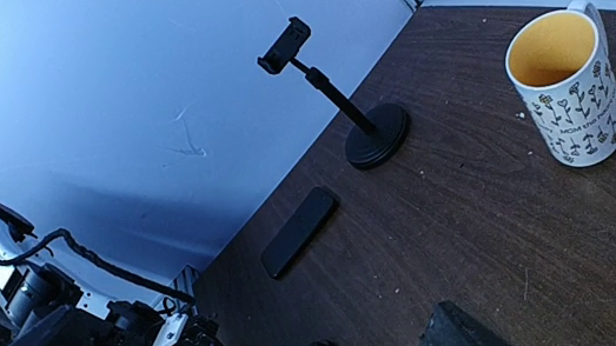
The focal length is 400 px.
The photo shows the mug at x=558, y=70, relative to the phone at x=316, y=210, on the right.
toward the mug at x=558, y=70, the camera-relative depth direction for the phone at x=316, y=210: closer
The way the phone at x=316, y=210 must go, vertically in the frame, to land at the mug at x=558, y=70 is up.
